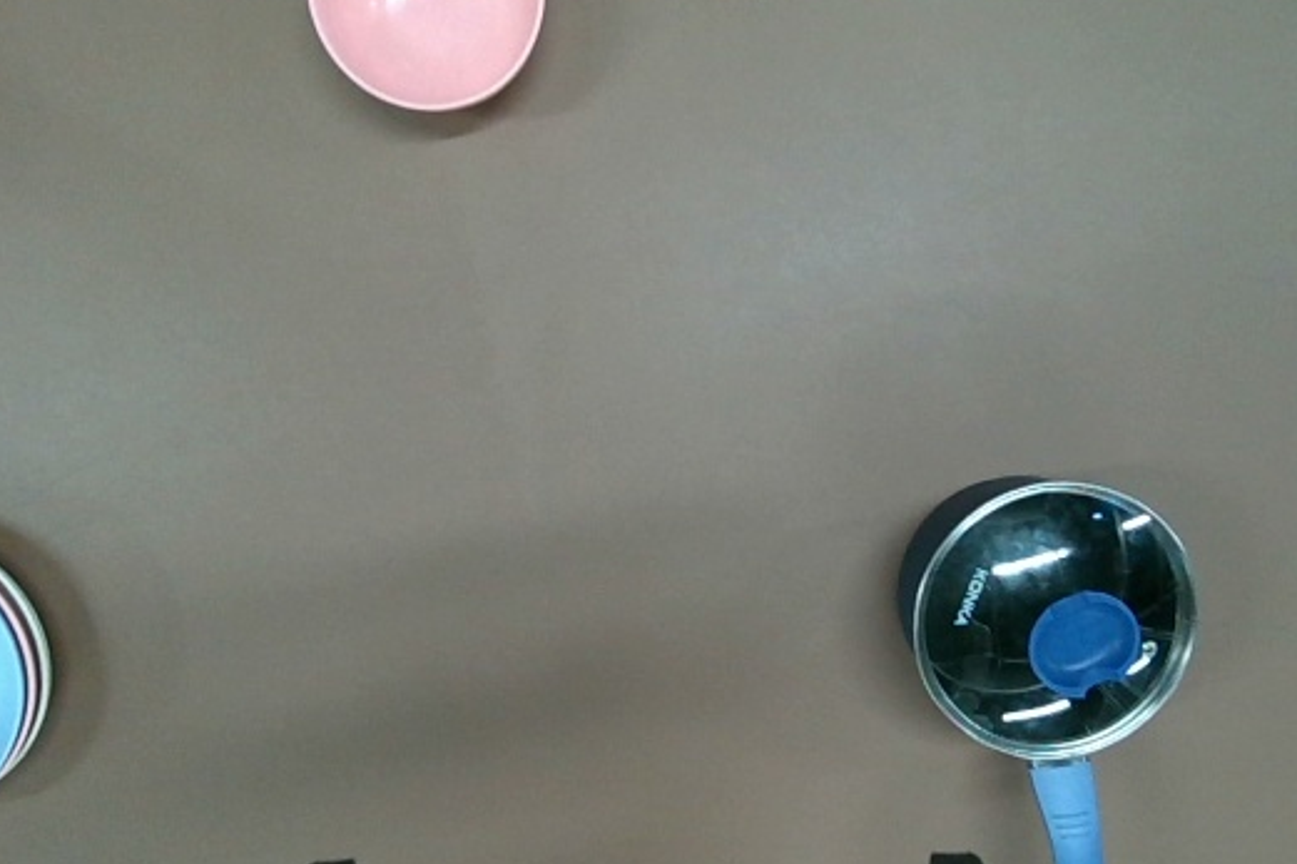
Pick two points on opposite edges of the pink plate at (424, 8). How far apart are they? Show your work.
True span ≈ 13.6 cm
Edges: (312, 17), (541, 17)
Span in the image = 541 - 312 = 229 px
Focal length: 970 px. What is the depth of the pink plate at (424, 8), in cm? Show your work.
Distance = focal length * true span / span in the image = 970 * 13.6 / 229 = 57.6 cm
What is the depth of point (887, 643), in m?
0.664
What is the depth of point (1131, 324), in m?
0.627
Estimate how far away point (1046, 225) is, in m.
0.617
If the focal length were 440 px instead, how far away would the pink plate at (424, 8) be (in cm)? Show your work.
Distance = focal length * true span / span in the image = 440 * 13.6 / 229 = 26.1 cm
